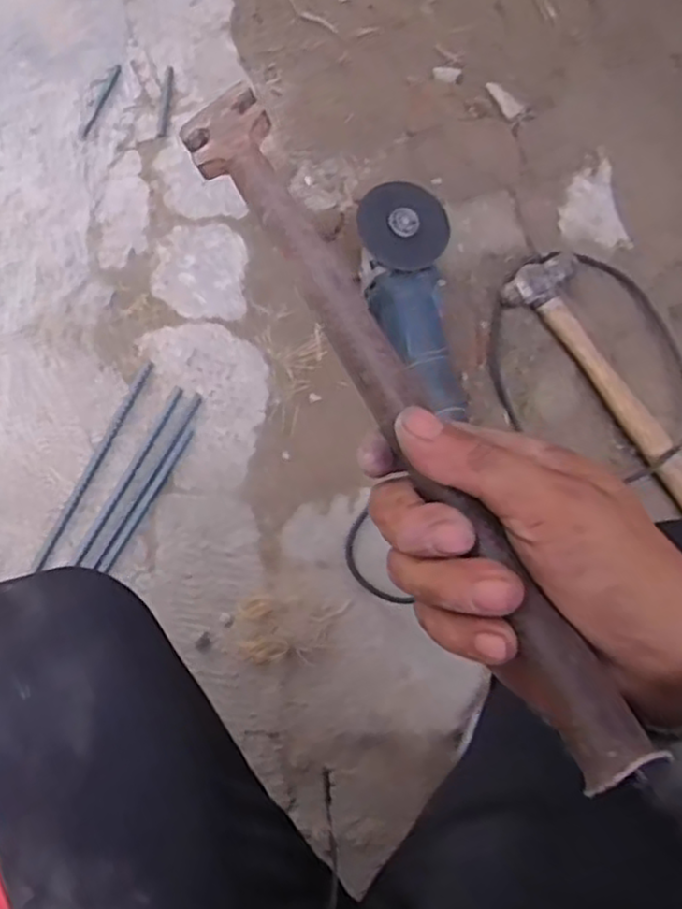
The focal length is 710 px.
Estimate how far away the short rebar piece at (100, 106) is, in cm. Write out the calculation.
Edges: (120, 64), (80, 139)
Real size ~ 10.0 cm
Size in the image = sqrt((120 - 80)**2 + (139 - 64)**2) = 85 px
Depth = focal length * real size / size in the image = 710 * 10.0 / 85 = 83.5 cm
